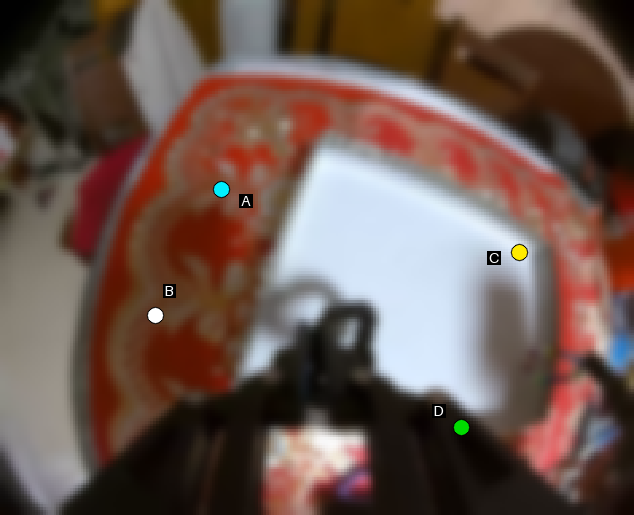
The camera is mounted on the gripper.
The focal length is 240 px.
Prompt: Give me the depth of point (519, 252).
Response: 236 millimeters.

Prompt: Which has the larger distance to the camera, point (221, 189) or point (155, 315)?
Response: Point (221, 189).

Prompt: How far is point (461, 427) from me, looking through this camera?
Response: 52 millimeters.

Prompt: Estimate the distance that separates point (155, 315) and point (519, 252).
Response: 405 millimeters.

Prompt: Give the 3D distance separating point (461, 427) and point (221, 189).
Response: 237 millimeters.

